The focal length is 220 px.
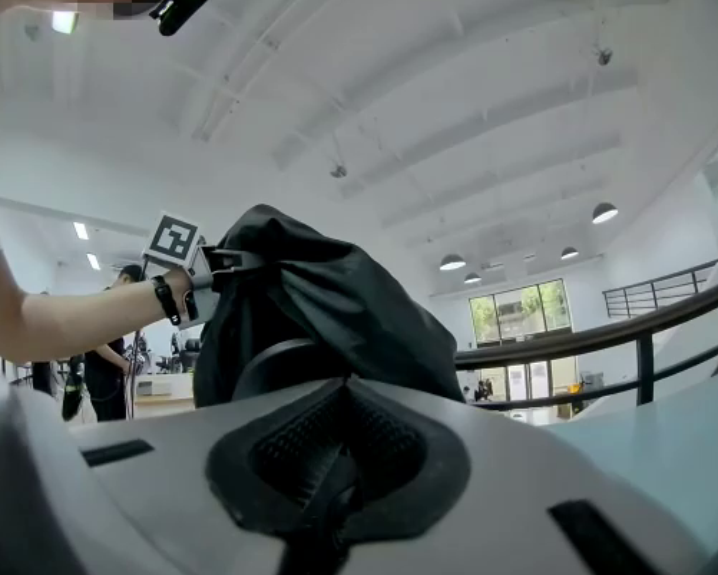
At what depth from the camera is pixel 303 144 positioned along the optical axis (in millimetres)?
2459

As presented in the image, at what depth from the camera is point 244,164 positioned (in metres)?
2.341

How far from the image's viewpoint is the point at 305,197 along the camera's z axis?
10.795ft

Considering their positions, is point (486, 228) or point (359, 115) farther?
point (486, 228)

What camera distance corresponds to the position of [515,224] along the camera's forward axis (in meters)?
4.839

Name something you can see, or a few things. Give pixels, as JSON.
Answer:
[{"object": "garment", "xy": [321, 298]}]

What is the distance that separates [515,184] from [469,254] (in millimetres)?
2809

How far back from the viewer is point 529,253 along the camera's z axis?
5.354 m

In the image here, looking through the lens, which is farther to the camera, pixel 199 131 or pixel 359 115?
pixel 359 115

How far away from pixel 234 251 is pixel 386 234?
5.440 metres

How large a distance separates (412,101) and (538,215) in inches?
182.31

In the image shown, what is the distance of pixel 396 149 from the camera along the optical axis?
9.692 feet

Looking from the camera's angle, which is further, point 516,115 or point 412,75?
point 516,115

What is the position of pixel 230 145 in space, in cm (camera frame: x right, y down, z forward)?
(-165.8, -180.2, 216.7)

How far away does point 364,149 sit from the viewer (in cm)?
287.9

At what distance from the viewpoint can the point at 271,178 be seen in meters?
2.716

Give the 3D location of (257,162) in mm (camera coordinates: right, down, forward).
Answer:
(-1402, -1703, 2507)

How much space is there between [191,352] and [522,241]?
26.655 feet
